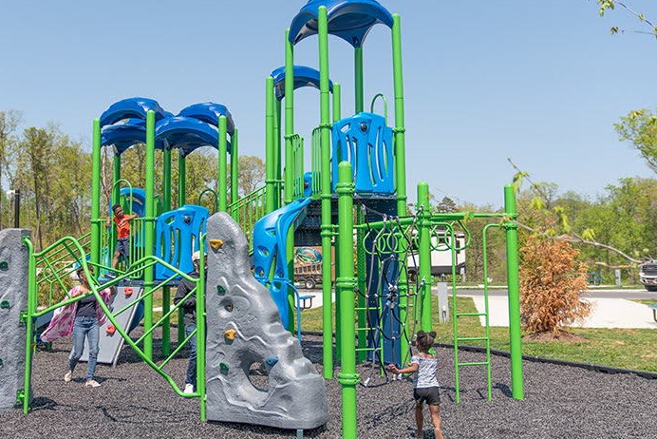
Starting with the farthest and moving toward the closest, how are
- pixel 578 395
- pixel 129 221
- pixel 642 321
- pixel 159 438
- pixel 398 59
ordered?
pixel 642 321
pixel 129 221
pixel 398 59
pixel 578 395
pixel 159 438

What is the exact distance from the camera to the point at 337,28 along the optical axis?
35.7 ft

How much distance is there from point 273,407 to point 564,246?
9051 millimetres

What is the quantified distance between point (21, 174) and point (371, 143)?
44930 mm

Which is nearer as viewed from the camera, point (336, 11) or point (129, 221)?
point (336, 11)

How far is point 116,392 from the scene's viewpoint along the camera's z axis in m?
8.25

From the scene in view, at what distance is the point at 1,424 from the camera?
6553 mm

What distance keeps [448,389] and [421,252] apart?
1900 mm

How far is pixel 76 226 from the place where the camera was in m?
50.9

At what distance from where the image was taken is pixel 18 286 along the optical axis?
7097 millimetres

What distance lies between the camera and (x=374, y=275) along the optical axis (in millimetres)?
9801

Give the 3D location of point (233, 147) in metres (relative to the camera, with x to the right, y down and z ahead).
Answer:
(-1.75, -1.31, 12.15)

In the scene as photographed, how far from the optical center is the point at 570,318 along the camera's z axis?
13.7 metres

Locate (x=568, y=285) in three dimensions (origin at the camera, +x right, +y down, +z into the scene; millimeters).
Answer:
(4769, 1310, 13533)

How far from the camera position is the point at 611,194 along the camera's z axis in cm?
5173

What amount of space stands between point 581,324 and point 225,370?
34.4ft

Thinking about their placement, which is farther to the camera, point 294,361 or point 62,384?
point 62,384

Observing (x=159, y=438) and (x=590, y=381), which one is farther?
(x=590, y=381)

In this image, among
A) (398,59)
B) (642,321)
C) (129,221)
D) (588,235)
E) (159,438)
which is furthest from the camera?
(642,321)

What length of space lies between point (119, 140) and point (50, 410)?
7.54 m

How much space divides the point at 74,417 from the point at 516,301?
502 cm

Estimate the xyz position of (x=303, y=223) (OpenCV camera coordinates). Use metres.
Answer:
(-0.39, 0.06, 10.24)

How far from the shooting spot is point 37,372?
972 cm
